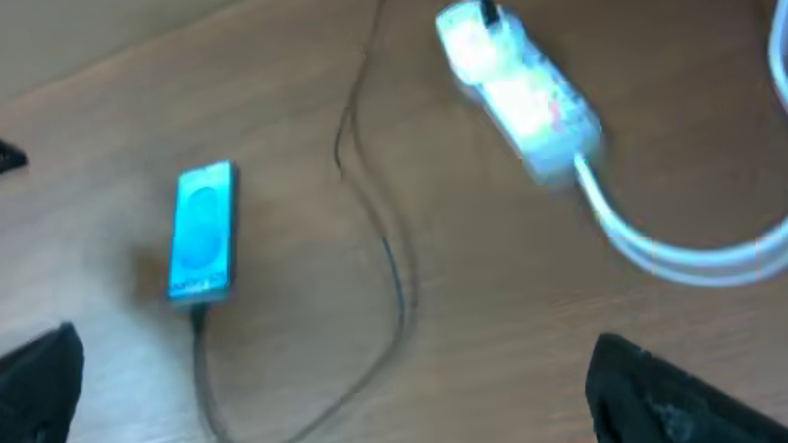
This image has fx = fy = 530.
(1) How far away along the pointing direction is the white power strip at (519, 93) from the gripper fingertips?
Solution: approximately 391 mm
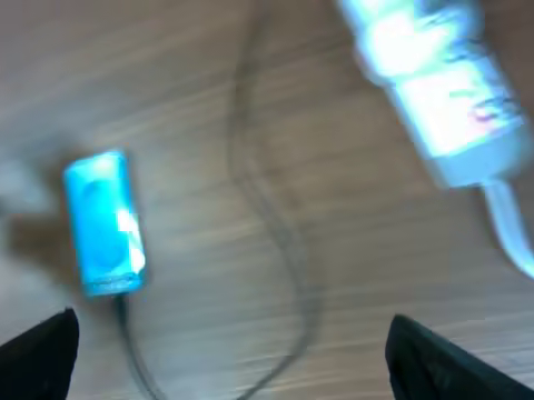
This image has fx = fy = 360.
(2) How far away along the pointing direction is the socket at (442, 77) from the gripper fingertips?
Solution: approximately 233 mm
